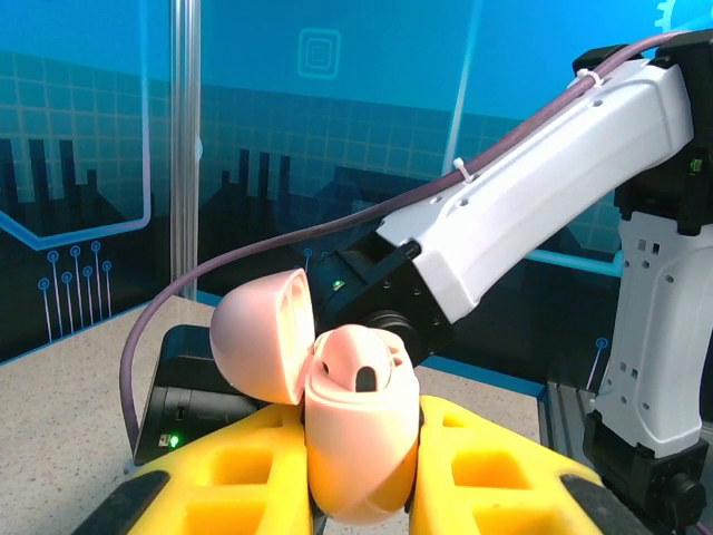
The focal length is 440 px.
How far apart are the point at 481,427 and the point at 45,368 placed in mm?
691

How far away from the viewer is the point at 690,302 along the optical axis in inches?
11.91

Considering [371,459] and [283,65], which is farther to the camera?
[283,65]

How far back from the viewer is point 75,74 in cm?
62.3

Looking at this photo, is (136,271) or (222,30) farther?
(136,271)

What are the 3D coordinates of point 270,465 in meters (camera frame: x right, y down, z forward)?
(-0.014, 0.031, 0.068)

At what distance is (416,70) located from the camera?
67.4 cm

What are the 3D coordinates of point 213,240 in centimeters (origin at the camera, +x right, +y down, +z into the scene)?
(-29.2, -5.4, 88.4)

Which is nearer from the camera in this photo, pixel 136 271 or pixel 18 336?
pixel 18 336

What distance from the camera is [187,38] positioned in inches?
30.09

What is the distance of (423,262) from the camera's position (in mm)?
217

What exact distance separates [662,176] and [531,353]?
49.1 centimetres

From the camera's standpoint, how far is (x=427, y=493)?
6.1cm

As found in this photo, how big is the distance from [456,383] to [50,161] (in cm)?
68.5

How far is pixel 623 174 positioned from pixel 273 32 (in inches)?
26.22

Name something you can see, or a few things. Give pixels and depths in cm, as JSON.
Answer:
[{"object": "pink case", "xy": [359, 440], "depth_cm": 6.8}]

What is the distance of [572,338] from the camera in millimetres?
691

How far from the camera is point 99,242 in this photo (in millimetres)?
721
